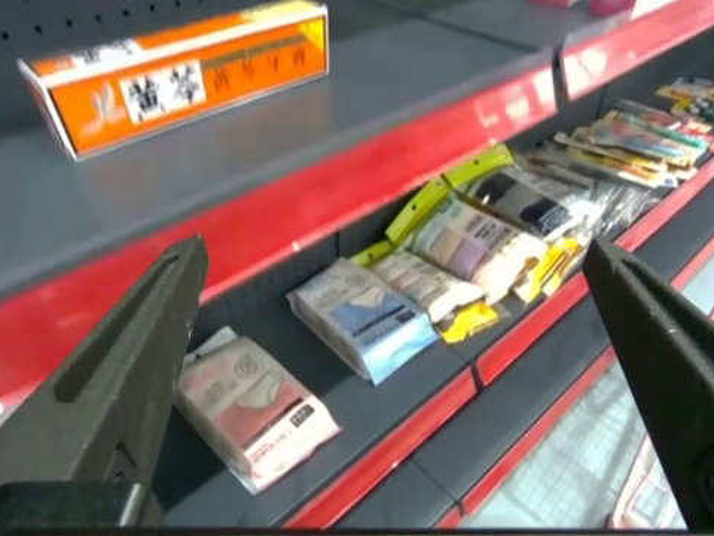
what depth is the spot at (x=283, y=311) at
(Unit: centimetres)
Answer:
about 74.8 centimetres
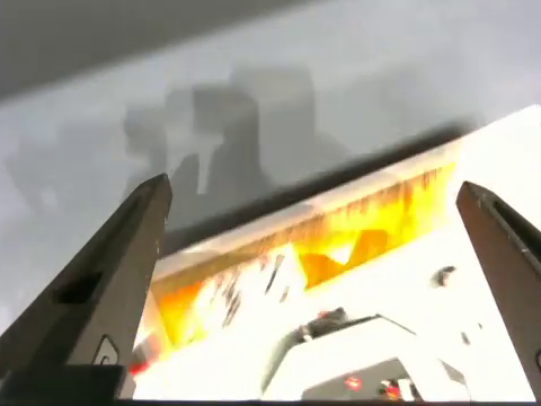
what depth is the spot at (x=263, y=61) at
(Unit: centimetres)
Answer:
about 20.3 centimetres
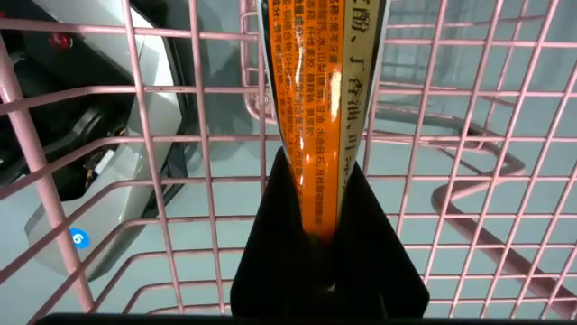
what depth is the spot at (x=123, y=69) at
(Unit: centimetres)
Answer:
about 47.5 centimetres
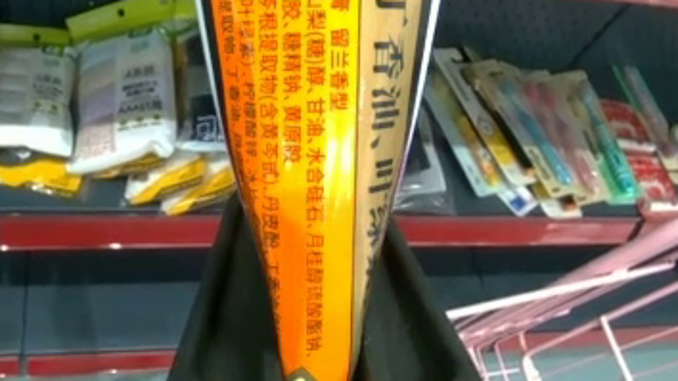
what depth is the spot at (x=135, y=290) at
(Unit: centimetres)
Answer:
about 103.6 centimetres
